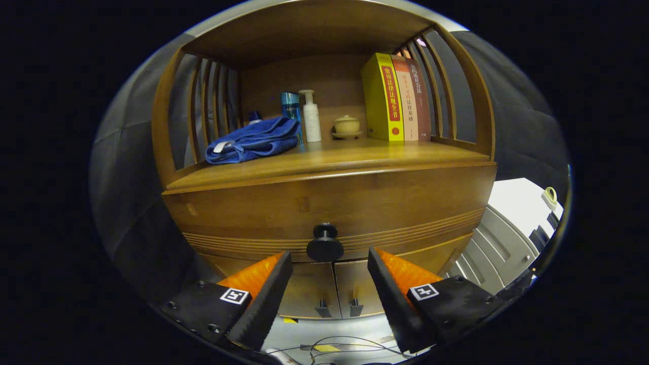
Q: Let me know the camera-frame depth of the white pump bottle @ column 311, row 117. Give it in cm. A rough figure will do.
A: 44
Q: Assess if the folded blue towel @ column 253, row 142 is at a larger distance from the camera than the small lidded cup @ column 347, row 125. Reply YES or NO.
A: NO
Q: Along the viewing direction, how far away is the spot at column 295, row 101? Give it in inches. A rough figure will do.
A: 16
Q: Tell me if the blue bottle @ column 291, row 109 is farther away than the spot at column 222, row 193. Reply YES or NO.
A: YES
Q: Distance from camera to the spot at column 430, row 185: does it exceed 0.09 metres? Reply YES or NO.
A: YES
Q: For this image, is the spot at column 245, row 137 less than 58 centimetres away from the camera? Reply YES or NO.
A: YES
